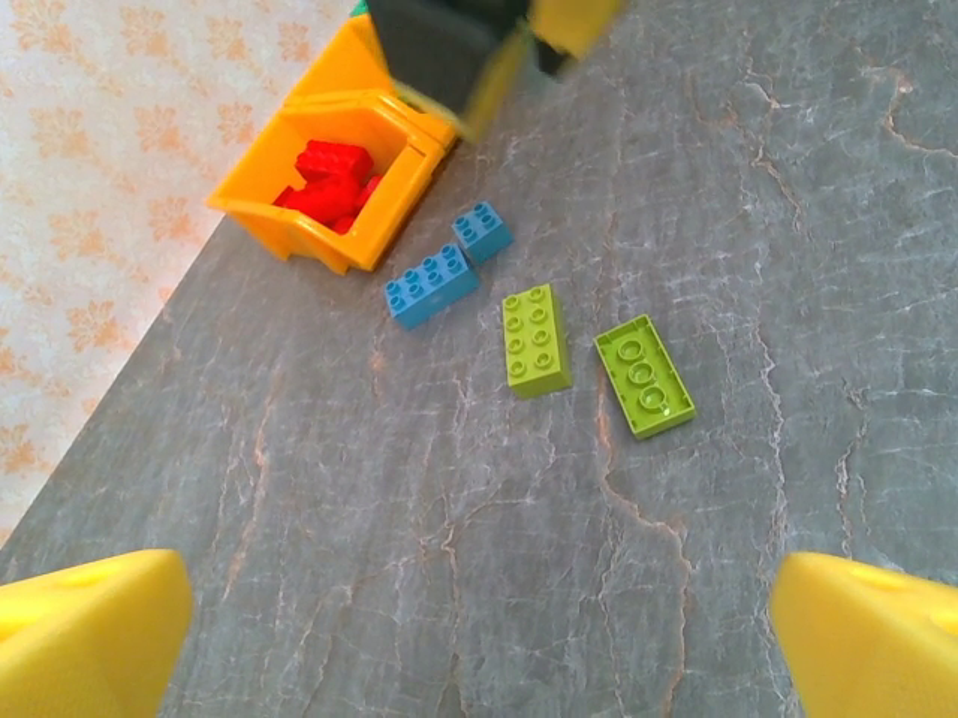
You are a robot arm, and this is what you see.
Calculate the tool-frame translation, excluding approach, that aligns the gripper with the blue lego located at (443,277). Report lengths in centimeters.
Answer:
Left: 2.5 centimeters, down: 5.3 centimeters.
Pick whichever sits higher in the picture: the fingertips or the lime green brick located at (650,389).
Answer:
The lime green brick located at (650,389).
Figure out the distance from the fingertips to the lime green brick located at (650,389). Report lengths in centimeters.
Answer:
22.4 centimeters.
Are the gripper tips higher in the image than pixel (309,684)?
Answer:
Yes.
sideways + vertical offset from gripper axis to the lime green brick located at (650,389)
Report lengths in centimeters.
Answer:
Right: 8.6 centimeters, down: 7.1 centimeters.
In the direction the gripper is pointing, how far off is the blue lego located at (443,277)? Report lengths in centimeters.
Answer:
32.1 centimeters.
